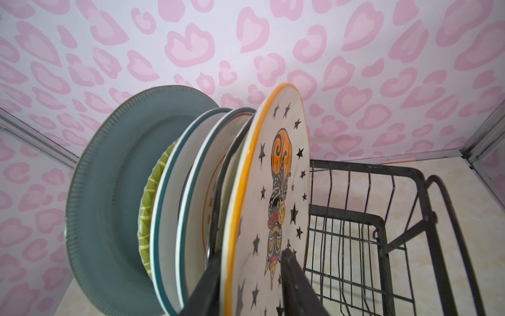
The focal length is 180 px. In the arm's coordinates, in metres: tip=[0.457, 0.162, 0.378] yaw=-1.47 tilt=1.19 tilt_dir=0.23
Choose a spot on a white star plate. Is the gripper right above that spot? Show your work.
White star plate: pixel (275, 191)
Where the gripper would land: (249, 260)
Error right in the image ~ 0.012 m
Error up in the image ~ 0.060 m
Image right, in the arm's axes = (cos(yaw), sin(yaw)) = (cos(-1.47), sin(-1.47)) = (0.101, -0.995)
Image up, in the arm's axes = (-sin(yaw), cos(yaw)) = (0.995, 0.101)
Move = error right * image right + error up * image up = 0.012 * (0.101, -0.995) + 0.060 * (0.995, 0.101) = (0.061, -0.006) m
New position = tip + move = (0.457, 0.162) + (0.061, -0.006) = (0.518, 0.156) m
Distance to move = sqrt(0.061**2 + (-0.006)**2) = 0.061 m
Lined up (within 0.02 m)? 0.061 >= 0.02, so no
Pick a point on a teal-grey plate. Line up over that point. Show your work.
Teal-grey plate: pixel (109, 205)
Where the gripper would land: (249, 260)
Error right in the image ~ -0.105 m
Error up in the image ~ 0.040 m
Image right, in the arm's axes = (cos(yaw), sin(yaw)) = (cos(-1.47), sin(-1.47)) = (0.101, -0.995)
Image up, in the arm's axes = (-sin(yaw), cos(yaw)) = (0.995, 0.101)
Move = error right * image right + error up * image up = -0.105 * (0.101, -0.995) + 0.040 * (0.995, 0.101) = (0.029, 0.109) m
New position = tip + move = (0.457, 0.162) + (0.029, 0.109) = (0.486, 0.271) m
Distance to move = sqrt(0.029**2 + 0.109**2) = 0.113 m
Lined up before moving (within 0.02 m)? 0.113 >= 0.02, so no
